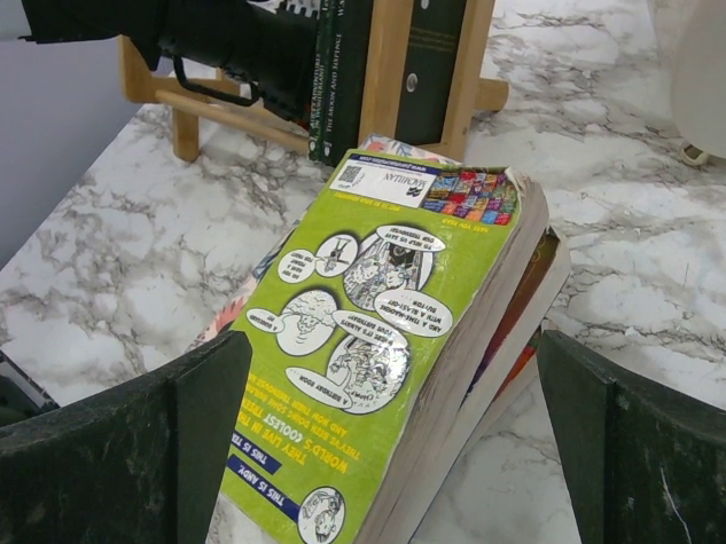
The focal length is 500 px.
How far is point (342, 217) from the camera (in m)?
0.280
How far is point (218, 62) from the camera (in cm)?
37.3
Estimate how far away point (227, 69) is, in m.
0.382
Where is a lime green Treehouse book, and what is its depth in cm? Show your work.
Pixel: (380, 268)
Edge pixels: (251, 515), (430, 164)
Size in the image = √((430 - 251)² + (515 - 164)²) = 394 px
True size ≈ 19.3 cm
Distance from the camera = focal length × true size / size in the image = 500 × 19.3 / 394 = 24.5 cm
